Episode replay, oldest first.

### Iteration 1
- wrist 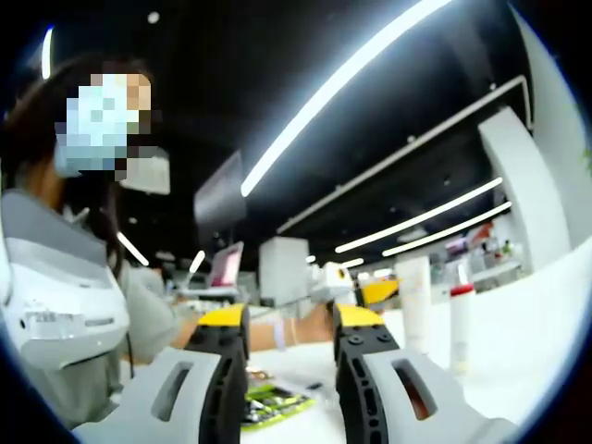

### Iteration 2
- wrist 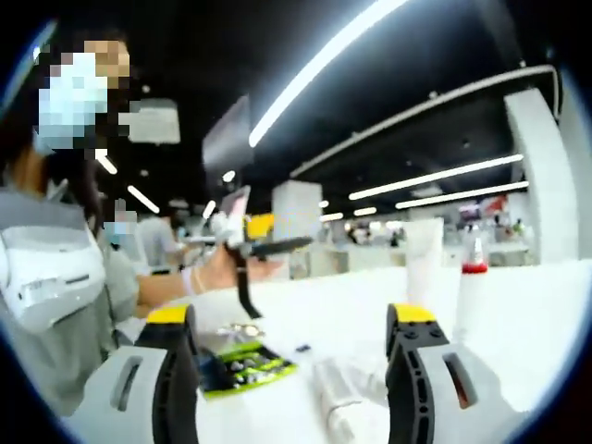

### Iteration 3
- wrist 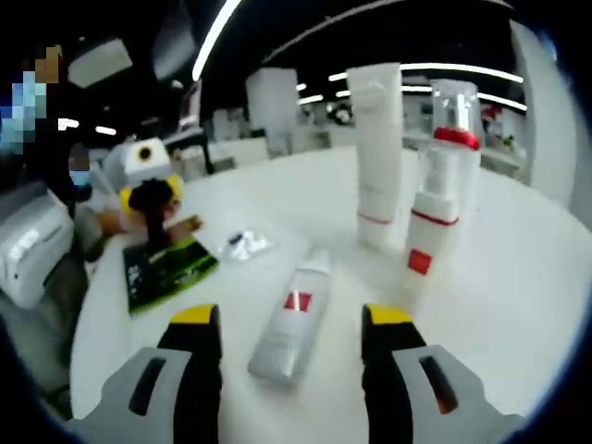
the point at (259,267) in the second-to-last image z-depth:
0.4 metres
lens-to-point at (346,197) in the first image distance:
3.7 metres
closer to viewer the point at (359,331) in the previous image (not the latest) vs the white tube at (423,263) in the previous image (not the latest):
The white tube at (423,263) in the previous image (not the latest)
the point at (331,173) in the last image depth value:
0.5 metres
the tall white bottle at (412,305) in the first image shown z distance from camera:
0.2 metres
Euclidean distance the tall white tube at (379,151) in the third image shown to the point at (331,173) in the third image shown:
0.3 metres
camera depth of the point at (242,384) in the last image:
0.1 metres
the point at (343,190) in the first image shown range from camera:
3.4 metres
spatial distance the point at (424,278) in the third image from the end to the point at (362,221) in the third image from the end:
4.6 metres
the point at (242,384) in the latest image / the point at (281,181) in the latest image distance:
0.4 metres
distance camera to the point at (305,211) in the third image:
0.3 metres
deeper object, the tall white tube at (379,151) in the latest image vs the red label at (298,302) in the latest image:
The tall white tube
